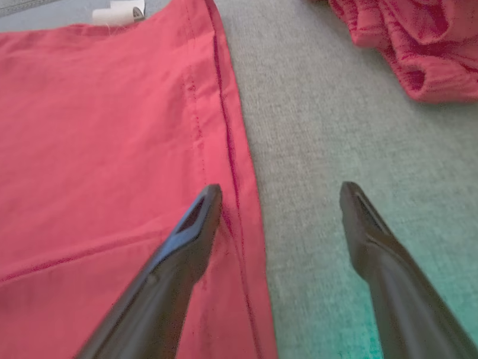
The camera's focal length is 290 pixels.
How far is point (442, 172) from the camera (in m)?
0.11
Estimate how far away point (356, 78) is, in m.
0.14
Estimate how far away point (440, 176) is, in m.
0.11
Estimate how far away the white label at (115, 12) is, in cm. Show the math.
Real size ≈ 3.2 cm
Edges: (92, 15), (144, 10)
Size in pixels = √((144 - 92)² + (15 - 10)²) = 52 px
Distance = focal length · real size / size in pixels = 290 · 3.2 / 52 = 17.8 cm
